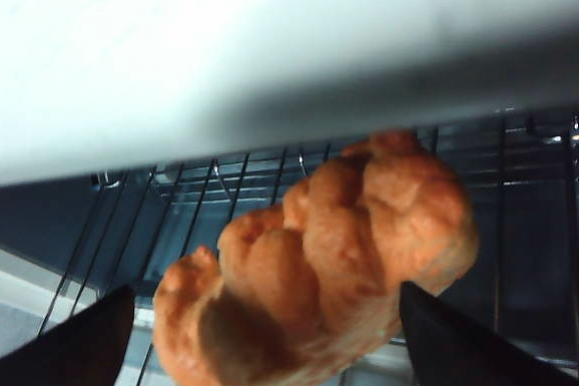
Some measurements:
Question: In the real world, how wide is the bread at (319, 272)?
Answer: About 5.4 centimeters

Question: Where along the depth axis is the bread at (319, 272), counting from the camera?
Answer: About 12.1 centimeters

